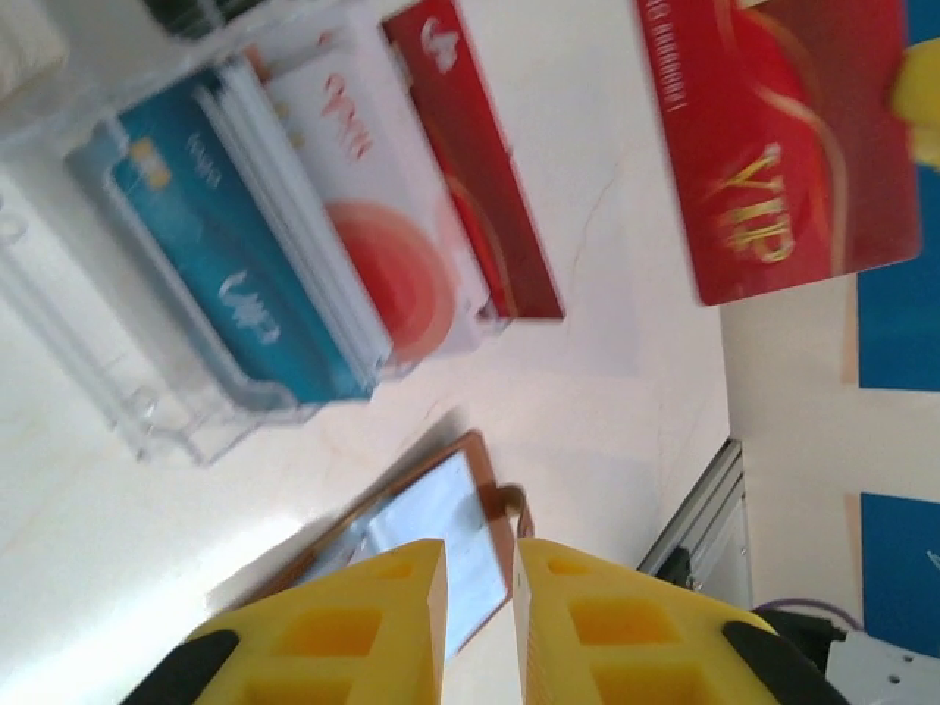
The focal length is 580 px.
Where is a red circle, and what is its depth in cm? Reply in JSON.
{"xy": [375, 235], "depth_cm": 15.9}
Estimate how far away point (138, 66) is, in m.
0.19
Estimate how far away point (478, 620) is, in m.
0.30
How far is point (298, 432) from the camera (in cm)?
23.5
